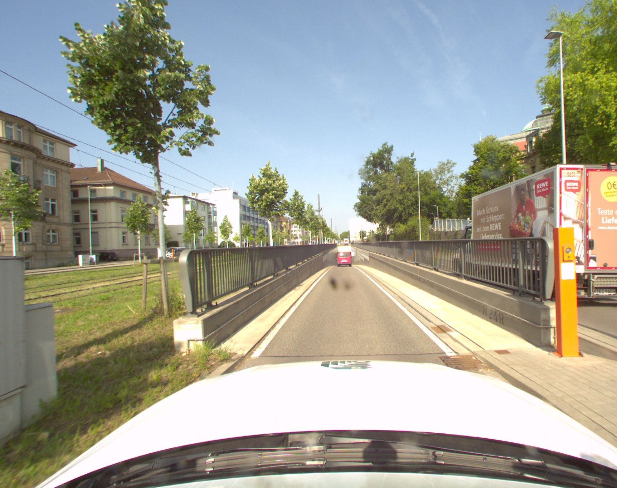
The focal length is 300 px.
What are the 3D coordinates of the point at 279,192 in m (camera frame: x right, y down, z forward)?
(-1.39, -2.66, 16.02)

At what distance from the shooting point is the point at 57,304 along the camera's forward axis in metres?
3.16

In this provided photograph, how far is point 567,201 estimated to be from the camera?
541 centimetres

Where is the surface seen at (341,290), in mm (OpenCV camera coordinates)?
(1301, 1728, 11216)

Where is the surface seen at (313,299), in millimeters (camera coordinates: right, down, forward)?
(215, 1685, 9269)

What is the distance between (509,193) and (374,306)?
15.2 ft

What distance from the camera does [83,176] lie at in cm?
5620

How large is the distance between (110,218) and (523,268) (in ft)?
195

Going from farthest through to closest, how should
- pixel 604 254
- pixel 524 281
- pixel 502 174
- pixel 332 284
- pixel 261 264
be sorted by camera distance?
pixel 502 174, pixel 332 284, pixel 261 264, pixel 604 254, pixel 524 281

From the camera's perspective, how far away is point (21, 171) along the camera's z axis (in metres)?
37.6

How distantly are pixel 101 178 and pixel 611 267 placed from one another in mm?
64144

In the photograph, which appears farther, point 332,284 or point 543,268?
point 332,284

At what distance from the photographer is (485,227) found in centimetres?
872

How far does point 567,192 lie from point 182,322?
25.1 feet

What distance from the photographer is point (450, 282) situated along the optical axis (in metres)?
7.58

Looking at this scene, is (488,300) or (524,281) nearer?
(524,281)

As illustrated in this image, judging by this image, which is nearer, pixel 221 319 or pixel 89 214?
pixel 221 319

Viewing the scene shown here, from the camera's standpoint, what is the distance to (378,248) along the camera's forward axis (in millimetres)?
25123

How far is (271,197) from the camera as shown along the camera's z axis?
15562 millimetres

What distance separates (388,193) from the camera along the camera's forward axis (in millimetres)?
56080

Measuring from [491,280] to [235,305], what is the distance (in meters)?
5.13

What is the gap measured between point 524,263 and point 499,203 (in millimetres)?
3946

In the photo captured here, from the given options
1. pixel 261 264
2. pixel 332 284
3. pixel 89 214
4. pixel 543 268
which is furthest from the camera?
pixel 89 214
